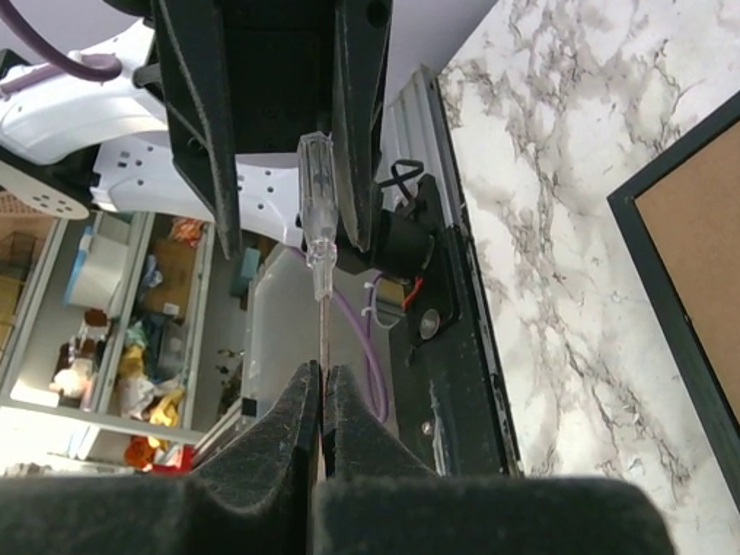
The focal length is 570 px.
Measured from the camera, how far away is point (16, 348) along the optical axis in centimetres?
210.8

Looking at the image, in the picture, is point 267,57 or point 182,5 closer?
point 182,5

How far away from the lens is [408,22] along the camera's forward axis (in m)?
0.717

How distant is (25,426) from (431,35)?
2011 mm

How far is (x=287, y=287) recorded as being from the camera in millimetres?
976

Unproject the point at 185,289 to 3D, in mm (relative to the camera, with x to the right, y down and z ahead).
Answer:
(-840, 54, 2574)

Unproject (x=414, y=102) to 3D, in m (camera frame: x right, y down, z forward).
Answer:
(0.057, -0.226, 0.751)

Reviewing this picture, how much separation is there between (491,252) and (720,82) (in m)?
0.216

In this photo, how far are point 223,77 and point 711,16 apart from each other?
36.8cm

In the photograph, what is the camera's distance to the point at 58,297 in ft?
7.634

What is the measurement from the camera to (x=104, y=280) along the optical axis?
7.808ft

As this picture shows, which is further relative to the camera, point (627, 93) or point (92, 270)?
point (92, 270)

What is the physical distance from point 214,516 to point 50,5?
0.790 metres

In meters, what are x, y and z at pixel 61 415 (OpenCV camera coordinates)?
(-1.101, 0.494, 1.976)

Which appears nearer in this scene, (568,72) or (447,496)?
(447,496)

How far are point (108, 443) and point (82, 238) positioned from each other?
90.4cm

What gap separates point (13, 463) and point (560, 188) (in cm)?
229.1

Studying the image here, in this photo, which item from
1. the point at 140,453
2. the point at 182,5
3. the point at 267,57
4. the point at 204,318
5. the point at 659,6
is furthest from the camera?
the point at 204,318

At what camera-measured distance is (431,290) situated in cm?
57.6

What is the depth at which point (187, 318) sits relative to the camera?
2.493 metres

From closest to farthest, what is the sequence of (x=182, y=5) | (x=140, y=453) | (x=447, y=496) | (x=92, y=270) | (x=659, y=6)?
(x=447, y=496) < (x=182, y=5) < (x=659, y=6) < (x=140, y=453) < (x=92, y=270)

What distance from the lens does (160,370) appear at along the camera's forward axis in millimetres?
2310

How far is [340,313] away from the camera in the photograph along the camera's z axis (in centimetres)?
74.6
